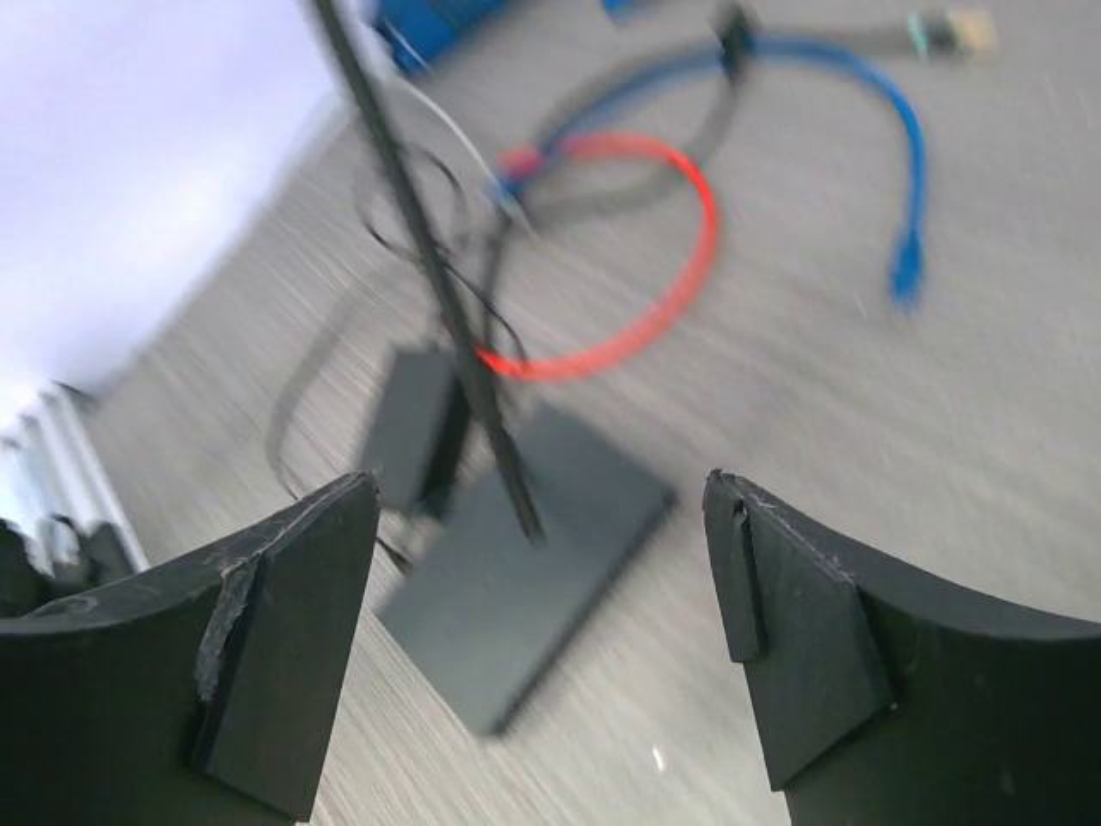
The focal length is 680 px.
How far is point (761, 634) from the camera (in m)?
0.11
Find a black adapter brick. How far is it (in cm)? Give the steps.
Location: (415, 437)
Endpoints: (394, 510), (440, 350)
Span in pixels = sqrt((440 - 394)^2 + (510 - 350)^2) = 166 px
Physical span: about 10.1 cm
Distance = focal length * physical span / span in pixels = 680 * 10.1 / 166 = 41.4 cm
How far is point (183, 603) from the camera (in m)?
0.08
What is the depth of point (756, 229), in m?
0.40
